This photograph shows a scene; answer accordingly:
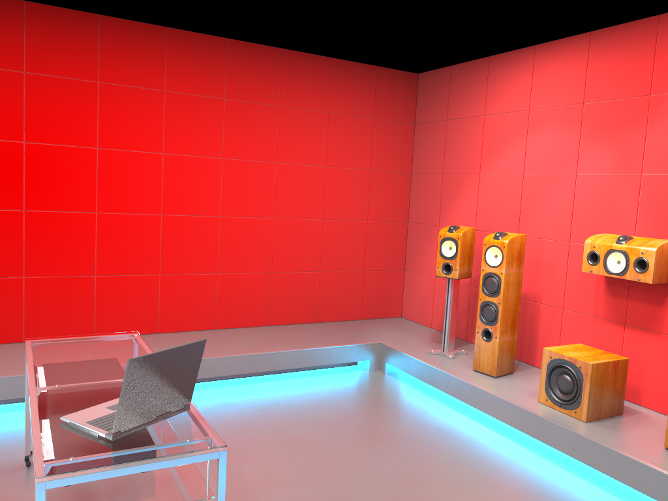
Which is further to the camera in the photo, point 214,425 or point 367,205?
point 367,205

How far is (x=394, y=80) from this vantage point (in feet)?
18.7

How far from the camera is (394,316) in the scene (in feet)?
19.8

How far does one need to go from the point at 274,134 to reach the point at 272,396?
2298mm

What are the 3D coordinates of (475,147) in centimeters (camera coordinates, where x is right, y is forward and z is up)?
(125, 510, 91)

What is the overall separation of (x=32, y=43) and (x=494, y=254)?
3673mm

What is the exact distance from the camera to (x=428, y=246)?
569cm

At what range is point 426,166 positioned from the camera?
5.71 m

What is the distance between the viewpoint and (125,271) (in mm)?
4680

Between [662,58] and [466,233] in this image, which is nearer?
[662,58]

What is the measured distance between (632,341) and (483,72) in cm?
256

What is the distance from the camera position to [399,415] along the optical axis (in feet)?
13.2

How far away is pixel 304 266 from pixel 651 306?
291 centimetres

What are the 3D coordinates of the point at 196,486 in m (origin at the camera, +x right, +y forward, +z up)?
(-0.48, 2.01, -0.82)

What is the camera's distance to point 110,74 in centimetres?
445

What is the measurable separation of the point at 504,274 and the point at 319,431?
66.0 inches

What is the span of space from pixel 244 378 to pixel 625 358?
9.01 feet

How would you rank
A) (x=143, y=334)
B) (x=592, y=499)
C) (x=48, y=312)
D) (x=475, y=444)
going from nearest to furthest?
(x=592, y=499), (x=475, y=444), (x=48, y=312), (x=143, y=334)

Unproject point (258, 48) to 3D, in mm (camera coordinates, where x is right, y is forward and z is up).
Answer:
(-651, 4997, 1744)

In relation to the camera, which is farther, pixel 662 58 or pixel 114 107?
pixel 114 107

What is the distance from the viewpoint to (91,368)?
254cm

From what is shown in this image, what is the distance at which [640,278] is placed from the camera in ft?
11.5

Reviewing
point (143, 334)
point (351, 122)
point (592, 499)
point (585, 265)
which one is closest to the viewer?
point (592, 499)
